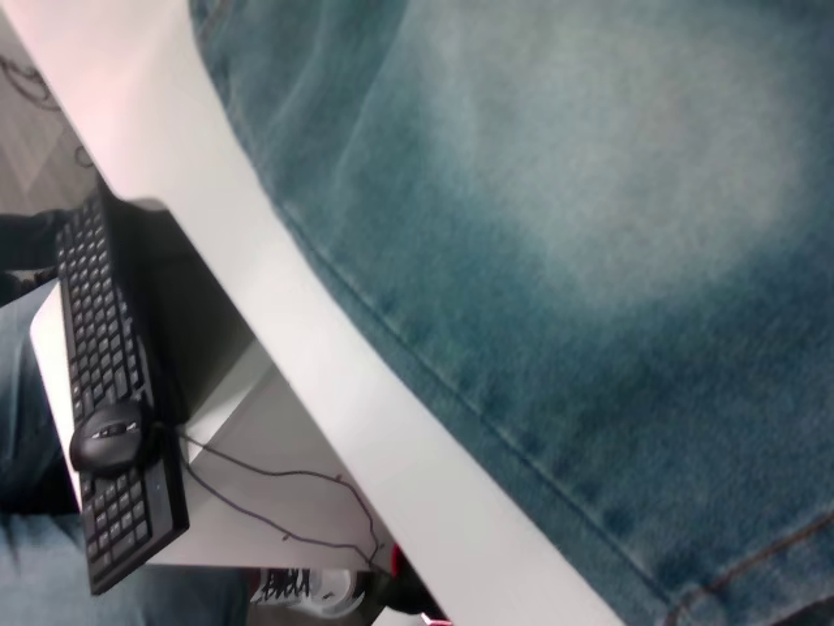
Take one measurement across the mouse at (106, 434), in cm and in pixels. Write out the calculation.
Physical size ≈ 6.7 cm
Edge pixels: (102, 407), (112, 474)
Size in pixels = √((112 − 102)² + (474 − 407)²) = 68 px
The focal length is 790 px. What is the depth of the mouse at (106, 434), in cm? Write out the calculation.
Depth = focal length × physical size ÷ size in pixels = 790 × 6.7 ÷ 68 = 77.8 cm
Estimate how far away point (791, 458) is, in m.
0.200
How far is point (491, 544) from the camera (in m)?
0.253
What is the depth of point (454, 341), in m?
0.276
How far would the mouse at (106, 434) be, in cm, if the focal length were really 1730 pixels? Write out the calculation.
Depth = focal length × physical size ÷ size in pixels = 1730 × 6.7 ÷ 68 = 170.5 cm
